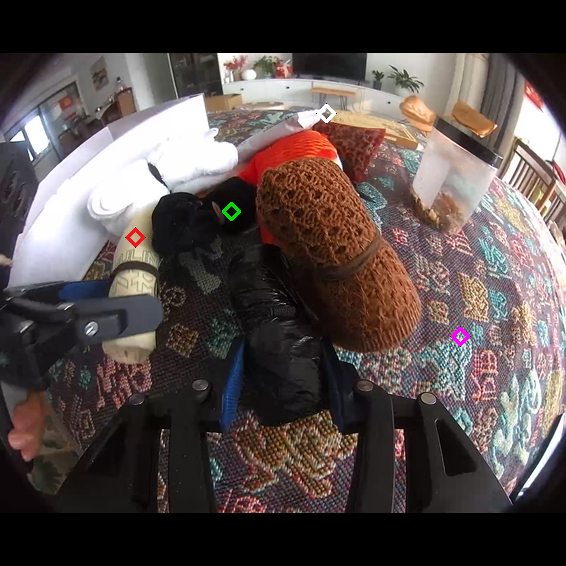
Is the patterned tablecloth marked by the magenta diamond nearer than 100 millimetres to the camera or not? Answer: no
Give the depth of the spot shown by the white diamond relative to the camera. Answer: ~392 millimetres
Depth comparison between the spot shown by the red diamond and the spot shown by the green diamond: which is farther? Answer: the spot shown by the green diamond
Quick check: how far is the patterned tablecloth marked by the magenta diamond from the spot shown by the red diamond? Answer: ~267 millimetres
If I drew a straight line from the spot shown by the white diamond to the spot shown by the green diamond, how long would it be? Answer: ~443 millimetres
